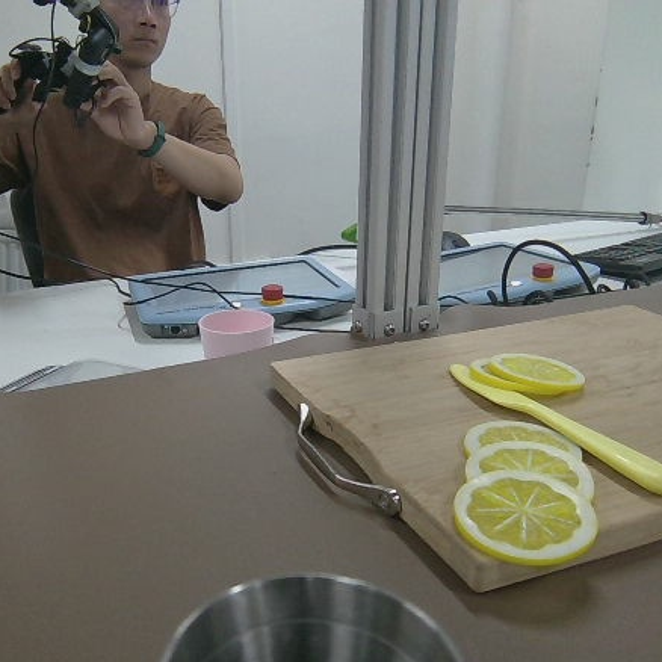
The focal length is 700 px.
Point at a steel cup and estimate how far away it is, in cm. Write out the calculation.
Location: (315, 655)
Opposite edges: (165, 649), (455, 649)
Size in pixels = 455 - 165 = 290 px
True size ≈ 9.9 cm
Depth = focal length · true size / size in pixels = 700 · 9.9 / 290 = 23.9 cm
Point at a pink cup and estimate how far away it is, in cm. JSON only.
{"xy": [236, 331], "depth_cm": 73.3}
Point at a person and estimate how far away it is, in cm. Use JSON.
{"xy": [105, 150], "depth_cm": 138.8}
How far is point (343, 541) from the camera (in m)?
0.324
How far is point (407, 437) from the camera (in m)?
0.383
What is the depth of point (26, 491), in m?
0.374
